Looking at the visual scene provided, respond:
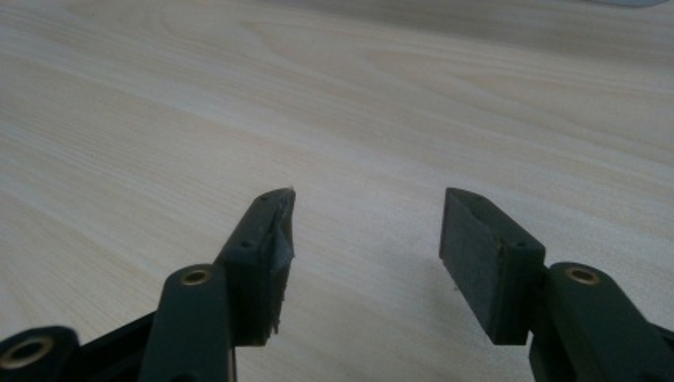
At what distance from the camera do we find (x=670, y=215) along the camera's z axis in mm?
126

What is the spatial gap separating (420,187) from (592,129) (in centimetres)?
7.5

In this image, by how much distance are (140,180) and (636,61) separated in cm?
24.2

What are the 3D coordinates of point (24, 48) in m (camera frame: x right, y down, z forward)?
(-0.225, -0.103, 0.248)

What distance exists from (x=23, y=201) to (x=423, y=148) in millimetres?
216

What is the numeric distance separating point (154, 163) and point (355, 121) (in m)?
0.108

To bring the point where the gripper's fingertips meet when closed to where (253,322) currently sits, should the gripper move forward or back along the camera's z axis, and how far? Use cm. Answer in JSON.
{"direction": "back", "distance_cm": 4.1}

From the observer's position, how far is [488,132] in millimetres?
153

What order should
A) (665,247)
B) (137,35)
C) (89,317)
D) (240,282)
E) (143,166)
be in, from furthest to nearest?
1. (137,35)
2. (143,166)
3. (89,317)
4. (665,247)
5. (240,282)

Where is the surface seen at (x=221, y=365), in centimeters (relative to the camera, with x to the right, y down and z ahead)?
(-1.6, 2.4, 4.7)

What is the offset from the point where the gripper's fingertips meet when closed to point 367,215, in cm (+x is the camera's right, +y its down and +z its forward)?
(0.5, 0.4, 3.6)

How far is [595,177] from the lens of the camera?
13.6 cm

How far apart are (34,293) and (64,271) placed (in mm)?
16

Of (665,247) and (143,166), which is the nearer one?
(665,247)

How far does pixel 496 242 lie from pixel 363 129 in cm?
10.3

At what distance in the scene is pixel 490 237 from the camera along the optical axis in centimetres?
7.7

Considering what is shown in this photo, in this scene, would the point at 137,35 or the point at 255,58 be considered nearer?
the point at 255,58

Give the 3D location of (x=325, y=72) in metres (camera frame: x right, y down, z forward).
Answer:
(-0.006, -0.063, 0.185)

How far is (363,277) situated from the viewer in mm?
138

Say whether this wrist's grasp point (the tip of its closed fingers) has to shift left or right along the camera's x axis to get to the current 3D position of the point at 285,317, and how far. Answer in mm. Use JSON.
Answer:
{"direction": "left", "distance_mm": 29}

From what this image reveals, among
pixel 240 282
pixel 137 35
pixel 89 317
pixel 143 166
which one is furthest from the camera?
pixel 137 35

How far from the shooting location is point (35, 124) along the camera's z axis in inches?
8.36

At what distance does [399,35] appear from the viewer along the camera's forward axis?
0.606 feet

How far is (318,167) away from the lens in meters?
0.162

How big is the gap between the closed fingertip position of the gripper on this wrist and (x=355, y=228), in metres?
0.036

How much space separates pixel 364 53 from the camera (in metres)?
0.185
